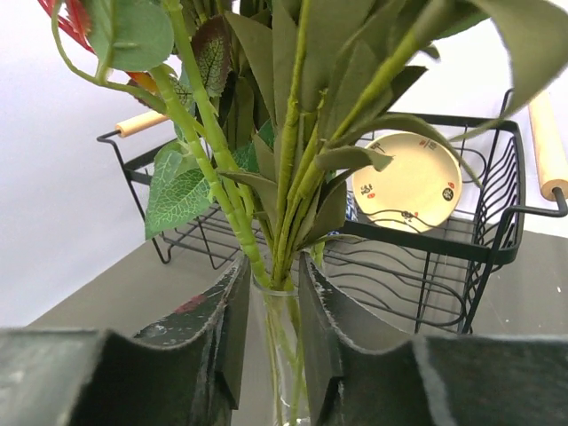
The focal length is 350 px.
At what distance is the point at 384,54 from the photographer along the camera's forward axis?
71 millimetres

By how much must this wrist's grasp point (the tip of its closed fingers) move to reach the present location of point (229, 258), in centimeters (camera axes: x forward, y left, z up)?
(35.4, 7.5, -4.2)

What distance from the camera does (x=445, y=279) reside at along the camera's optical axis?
0.415 metres

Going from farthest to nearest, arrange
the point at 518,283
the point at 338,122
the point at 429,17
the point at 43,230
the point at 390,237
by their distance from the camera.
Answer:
the point at 43,230, the point at 518,283, the point at 390,237, the point at 338,122, the point at 429,17

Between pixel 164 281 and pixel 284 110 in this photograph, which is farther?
pixel 164 281

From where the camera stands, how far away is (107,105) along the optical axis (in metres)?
0.516

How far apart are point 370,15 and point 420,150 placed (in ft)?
1.462

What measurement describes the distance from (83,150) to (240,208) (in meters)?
0.470

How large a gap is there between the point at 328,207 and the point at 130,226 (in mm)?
546

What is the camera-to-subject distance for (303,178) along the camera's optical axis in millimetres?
102

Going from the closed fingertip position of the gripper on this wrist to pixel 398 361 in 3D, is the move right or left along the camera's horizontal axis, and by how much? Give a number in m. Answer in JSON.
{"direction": "right", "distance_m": 0.016}

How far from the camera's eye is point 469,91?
48.6 centimetres

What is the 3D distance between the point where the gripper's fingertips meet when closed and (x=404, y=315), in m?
0.286

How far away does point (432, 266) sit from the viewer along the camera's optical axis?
0.453 metres

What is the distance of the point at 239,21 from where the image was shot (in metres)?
0.087

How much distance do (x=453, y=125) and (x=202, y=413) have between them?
0.533 meters

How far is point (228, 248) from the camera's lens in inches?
20.70

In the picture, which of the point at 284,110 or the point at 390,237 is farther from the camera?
the point at 390,237

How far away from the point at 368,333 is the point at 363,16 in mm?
65

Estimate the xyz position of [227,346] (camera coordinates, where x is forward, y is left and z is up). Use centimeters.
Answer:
(8.0, 1.3, -3.0)

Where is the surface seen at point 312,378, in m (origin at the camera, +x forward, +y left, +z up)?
(0.094, -0.008, -0.044)

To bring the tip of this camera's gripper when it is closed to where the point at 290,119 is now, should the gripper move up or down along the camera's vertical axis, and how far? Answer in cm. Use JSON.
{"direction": "up", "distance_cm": 4.5}

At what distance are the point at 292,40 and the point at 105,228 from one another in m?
0.553

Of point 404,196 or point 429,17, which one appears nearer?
point 429,17

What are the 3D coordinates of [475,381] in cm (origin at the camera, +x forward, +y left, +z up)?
(3.1, -1.7, -1.5)

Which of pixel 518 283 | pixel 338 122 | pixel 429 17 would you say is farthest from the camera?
pixel 518 283

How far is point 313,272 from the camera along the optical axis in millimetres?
121
